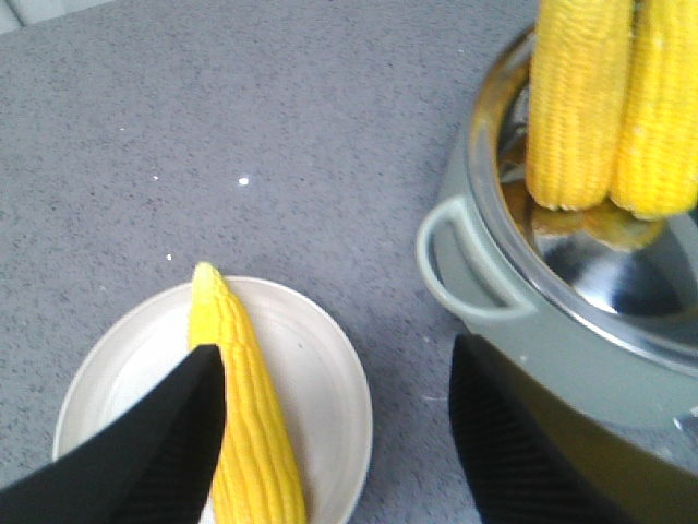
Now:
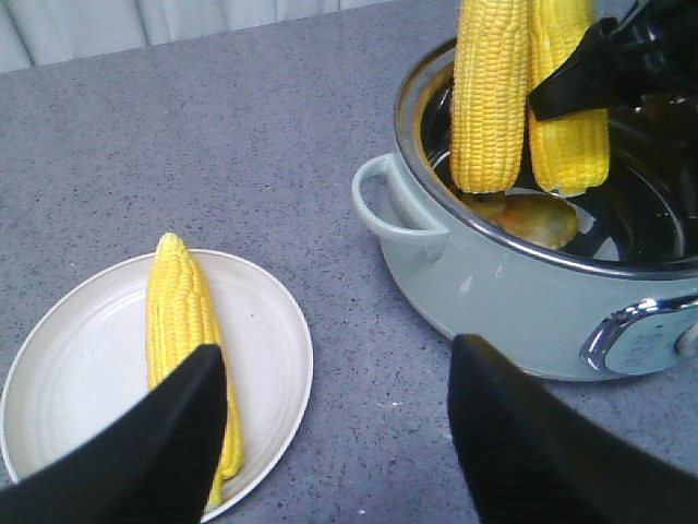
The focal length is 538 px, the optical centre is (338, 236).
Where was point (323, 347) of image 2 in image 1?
[378, 379]
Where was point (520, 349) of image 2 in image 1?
[605, 416]
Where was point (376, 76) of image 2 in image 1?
[419, 21]
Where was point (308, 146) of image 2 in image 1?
[344, 124]
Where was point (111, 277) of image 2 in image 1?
[148, 313]
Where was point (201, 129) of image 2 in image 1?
[221, 105]
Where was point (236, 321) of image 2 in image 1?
[284, 356]
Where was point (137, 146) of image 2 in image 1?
[154, 132]
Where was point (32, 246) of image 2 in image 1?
[57, 265]
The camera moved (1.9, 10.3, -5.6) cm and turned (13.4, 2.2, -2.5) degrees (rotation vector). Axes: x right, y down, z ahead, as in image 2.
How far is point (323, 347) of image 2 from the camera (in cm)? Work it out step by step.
In image 1: (378, 379)
Lens distortion: small
Without the rotation = (378, 379) rotated by (-13.4, -2.2, 2.5) degrees = (350, 526)
Shift in y = 526 - 347 = 179 px
Pixels from centre = 526 - 236 = 290 px
Depth = (focal length * move down - pixels from centre * move ahead) / shift = (538 * 10.3 - 290 * (-5.6)) / 179 = (5541.4 - (-1624)) / 179 = 7165.4 / 179 = 40.0 cm
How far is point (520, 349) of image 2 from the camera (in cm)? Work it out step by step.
In image 1: (605, 416)
Lens distortion: small
Without the rotation = (605, 416) rotated by (-13.4, -2.2, 2.5) degrees = (598, 578)
Shift in y = 578 - 349 = 229 px
Pixels from centre = 578 - 236 = 342 px
Depth = (focal length * move down - pixels from centre * move ahead) / shift = (538 * 10.3 - 342 * (-5.6)) / 229 = (5541.4 - (-1915.2)) / 229 = 7456.6 / 229 = 32.6 cm
